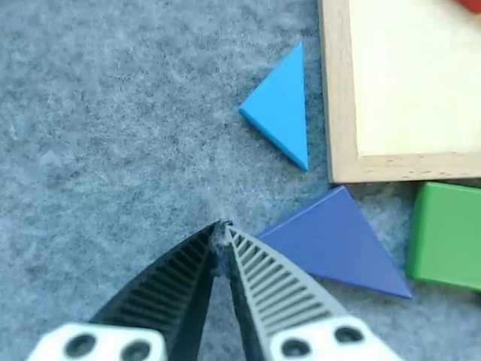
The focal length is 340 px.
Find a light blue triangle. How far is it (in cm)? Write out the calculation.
Pixel: (282, 109)
Edge pixels: (239, 109), (304, 106)
Size in the image = √((304 - 239)² + (109 - 106)²) = 65 px
Real size ≈ 2.3 cm
Distance from the camera = focal length × real size / size in the image = 340 × 2.3 / 65 = 12.0 cm
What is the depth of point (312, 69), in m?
0.129
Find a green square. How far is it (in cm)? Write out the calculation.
Pixel: (447, 235)
Edge pixels: (442, 282), (454, 185)
Size in the image = √((454 - 442)² + (282 - 185)²) = 98 px
Real size ≈ 3.3 cm
Distance from the camera = focal length × real size / size in the image = 340 × 3.3 / 98 = 11.4 cm
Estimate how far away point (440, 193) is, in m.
0.115
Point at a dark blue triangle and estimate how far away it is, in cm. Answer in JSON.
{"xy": [334, 241], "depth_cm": 11.4}
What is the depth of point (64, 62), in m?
0.134
